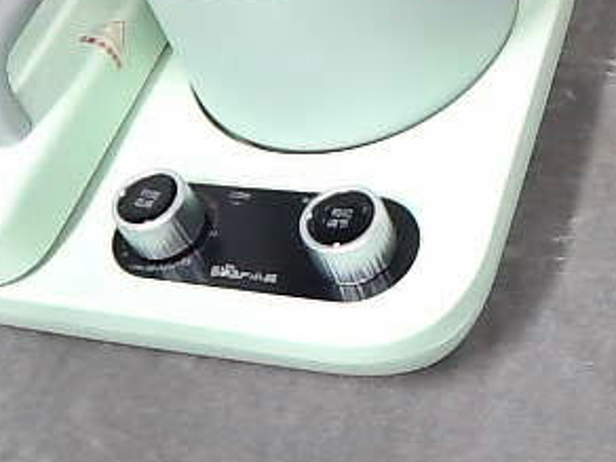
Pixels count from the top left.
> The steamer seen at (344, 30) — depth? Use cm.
35.5cm
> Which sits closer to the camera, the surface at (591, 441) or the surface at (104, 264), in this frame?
the surface at (591, 441)
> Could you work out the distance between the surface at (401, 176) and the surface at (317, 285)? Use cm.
5.9cm
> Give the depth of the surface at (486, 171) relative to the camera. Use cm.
37.0cm
